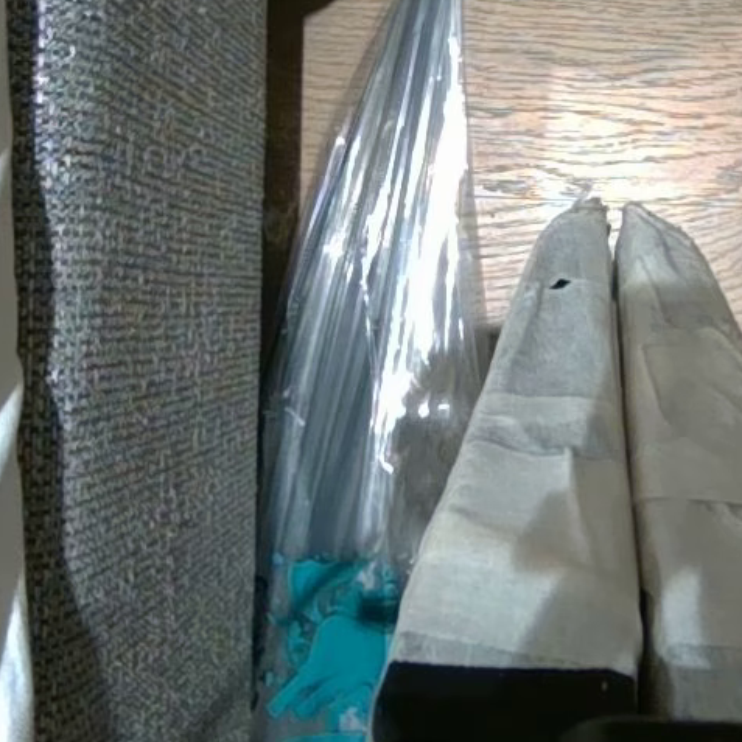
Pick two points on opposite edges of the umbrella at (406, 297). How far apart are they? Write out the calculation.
Actual size ≈ 10.5 cm
Opposite edges: (291, 274), (480, 312)
Size in pixels = sqrt((480 - 291)^2 + (312 - 274)^2) = 193 px
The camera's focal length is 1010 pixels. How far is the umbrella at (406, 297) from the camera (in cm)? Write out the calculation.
Distance from the camera = focal length * actual size / size in pixels = 1010 * 10.5 / 193 = 54.9 cm
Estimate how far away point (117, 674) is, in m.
0.327
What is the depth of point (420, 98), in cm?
55.6
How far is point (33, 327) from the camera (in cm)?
28.1
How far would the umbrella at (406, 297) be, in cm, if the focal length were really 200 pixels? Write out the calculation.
Distance from the camera = focal length * actual size / size in pixels = 200 * 10.5 / 193 = 10.9 cm
